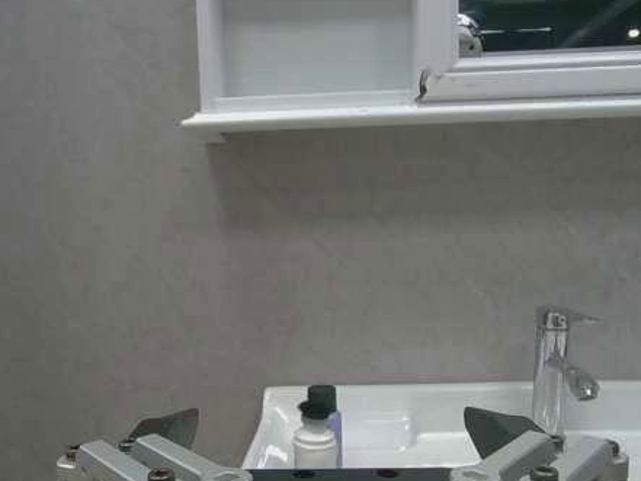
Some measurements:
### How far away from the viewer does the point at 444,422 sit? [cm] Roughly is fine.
About 82 centimetres.

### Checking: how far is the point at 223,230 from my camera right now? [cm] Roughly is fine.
About 85 centimetres.

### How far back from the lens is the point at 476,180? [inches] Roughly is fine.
About 33 inches.

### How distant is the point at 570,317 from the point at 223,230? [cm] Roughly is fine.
About 49 centimetres.

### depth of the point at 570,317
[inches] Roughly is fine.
About 29 inches.

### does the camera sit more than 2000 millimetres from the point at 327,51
No.

